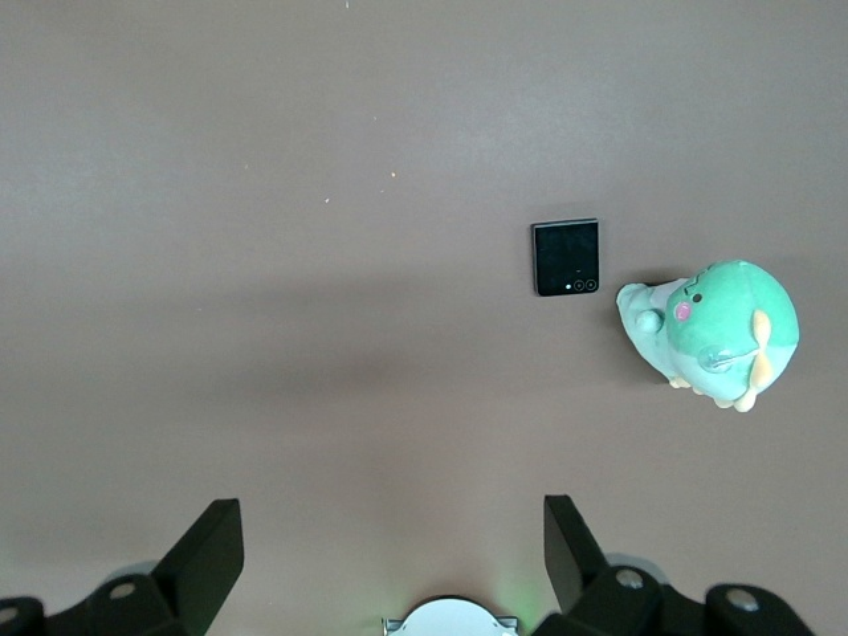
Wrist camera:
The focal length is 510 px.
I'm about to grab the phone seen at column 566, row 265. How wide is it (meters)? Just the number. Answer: 0.071
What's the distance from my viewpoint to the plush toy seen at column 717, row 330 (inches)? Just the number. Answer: 16.8
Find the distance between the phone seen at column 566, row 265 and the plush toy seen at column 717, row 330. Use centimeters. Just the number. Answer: 18.8
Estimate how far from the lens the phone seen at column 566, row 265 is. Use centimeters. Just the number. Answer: 57.9
